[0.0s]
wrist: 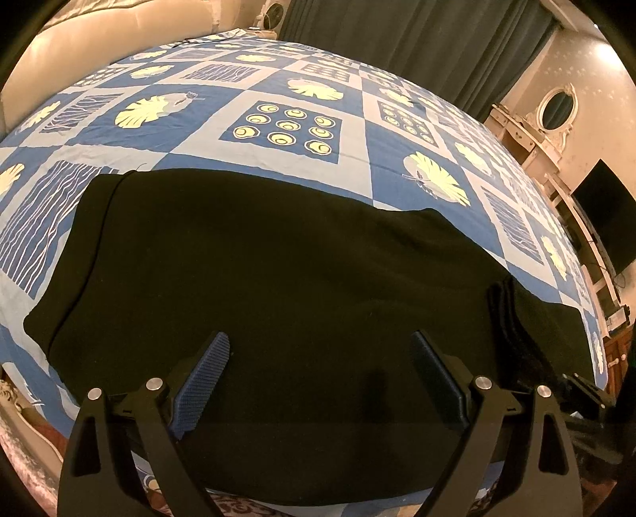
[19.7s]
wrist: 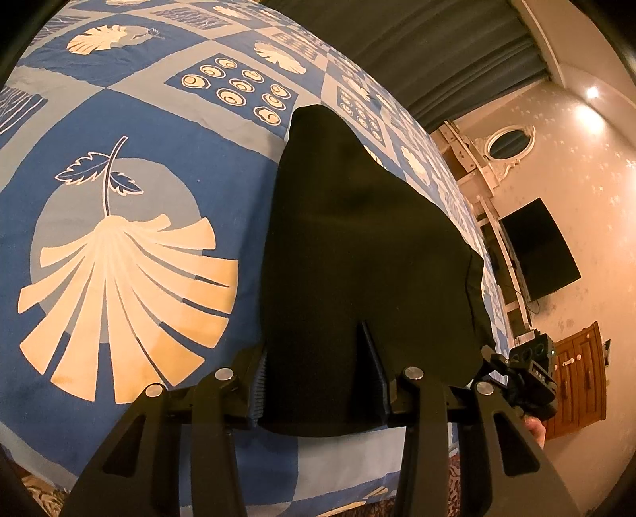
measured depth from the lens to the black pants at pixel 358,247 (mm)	142
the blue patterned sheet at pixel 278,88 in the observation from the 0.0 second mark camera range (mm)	381
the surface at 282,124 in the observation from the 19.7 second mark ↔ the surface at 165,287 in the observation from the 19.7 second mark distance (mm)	213
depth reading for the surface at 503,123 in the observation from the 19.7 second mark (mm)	2030
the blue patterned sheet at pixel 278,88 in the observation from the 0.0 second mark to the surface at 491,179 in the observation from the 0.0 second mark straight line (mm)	526
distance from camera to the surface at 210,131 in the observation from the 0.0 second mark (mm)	244
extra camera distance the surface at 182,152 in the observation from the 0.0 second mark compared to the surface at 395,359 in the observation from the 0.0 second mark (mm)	81
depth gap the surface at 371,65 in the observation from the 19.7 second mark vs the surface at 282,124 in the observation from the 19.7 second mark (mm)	1720
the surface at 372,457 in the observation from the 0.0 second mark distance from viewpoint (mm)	94
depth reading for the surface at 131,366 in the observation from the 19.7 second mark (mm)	74
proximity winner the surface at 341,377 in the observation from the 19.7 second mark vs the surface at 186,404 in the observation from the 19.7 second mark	surface at 186,404 in the observation from the 19.7 second mark
